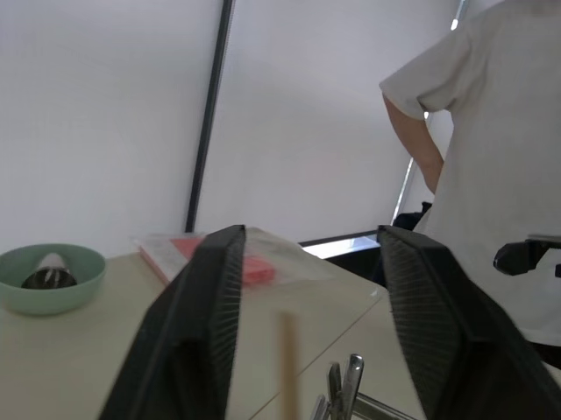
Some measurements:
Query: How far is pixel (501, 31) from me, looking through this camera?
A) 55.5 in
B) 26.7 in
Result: B
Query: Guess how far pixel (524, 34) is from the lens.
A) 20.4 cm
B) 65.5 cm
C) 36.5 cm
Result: B
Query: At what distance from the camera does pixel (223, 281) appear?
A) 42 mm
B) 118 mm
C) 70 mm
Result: C
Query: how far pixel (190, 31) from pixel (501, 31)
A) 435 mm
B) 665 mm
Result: B
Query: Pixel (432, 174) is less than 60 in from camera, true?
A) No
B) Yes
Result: B
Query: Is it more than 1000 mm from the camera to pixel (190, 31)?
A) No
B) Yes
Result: A
